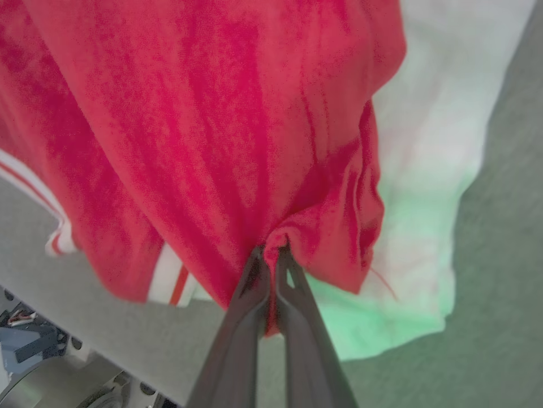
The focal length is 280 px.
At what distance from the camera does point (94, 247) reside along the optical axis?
5.42 inches

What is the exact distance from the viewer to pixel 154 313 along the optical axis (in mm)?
154

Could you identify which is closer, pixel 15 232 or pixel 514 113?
pixel 514 113

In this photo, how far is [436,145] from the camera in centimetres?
9.7

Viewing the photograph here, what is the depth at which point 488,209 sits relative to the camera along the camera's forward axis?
0.099 meters

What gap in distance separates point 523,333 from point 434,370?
0.036 meters

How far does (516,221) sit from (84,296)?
0.218 m

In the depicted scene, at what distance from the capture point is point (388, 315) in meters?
0.112

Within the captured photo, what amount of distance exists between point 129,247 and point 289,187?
8.9cm

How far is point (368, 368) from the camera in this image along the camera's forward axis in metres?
0.123

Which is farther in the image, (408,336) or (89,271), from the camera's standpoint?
(89,271)

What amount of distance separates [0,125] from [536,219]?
0.854 ft

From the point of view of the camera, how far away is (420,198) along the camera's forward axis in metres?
0.102

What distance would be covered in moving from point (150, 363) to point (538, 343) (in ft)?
0.606

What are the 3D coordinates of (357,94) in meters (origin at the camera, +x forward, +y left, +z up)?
(0.096, -0.029, 0.037)

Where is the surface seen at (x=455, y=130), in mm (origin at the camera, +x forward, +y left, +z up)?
(96, -63, 25)

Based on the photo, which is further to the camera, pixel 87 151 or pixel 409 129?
pixel 87 151

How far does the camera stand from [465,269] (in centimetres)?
10.5

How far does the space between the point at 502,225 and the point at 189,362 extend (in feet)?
0.522

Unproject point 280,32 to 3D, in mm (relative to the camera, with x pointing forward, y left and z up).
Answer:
(100, -3, 62)

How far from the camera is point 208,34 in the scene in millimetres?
108
